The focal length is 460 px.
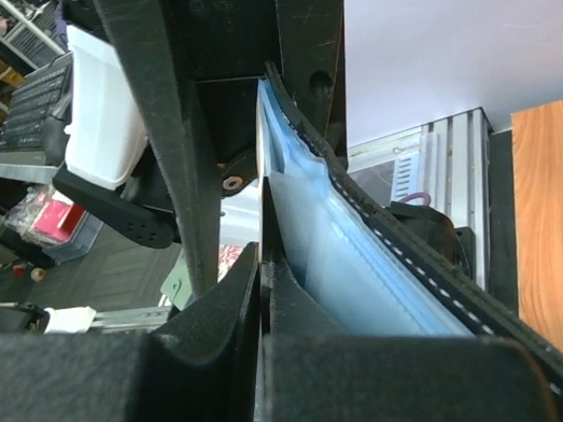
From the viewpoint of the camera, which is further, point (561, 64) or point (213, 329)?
point (561, 64)

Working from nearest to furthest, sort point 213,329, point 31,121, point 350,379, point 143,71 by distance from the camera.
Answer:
1. point 350,379
2. point 213,329
3. point 143,71
4. point 31,121

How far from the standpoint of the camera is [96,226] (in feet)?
11.539

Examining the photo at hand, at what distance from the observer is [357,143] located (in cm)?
78.2

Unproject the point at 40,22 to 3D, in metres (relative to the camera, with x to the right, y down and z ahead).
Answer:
(-2.040, -1.600, 3.845)

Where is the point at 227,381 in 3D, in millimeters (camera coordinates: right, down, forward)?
(-7, 23, 63)

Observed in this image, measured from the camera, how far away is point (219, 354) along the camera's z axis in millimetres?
63

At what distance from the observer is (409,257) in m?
0.095

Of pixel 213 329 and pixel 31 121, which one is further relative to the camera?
pixel 31 121

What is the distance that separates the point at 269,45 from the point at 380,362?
0.146 m

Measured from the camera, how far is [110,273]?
3009 mm

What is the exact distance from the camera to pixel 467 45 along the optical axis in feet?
1.932

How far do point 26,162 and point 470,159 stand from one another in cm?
60.7

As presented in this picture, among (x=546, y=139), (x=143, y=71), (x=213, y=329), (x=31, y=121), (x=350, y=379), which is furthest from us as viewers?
(x=31, y=121)

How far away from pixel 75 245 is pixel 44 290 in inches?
19.05

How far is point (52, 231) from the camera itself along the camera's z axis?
3.290 metres

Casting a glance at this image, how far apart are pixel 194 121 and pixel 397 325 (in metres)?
0.106

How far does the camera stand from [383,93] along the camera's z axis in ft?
2.254

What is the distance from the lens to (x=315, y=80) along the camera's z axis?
160 mm

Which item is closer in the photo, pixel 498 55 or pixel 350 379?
pixel 350 379

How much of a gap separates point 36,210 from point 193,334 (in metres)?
3.780

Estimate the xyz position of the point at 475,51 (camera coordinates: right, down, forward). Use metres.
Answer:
(0.253, -0.209, 0.592)
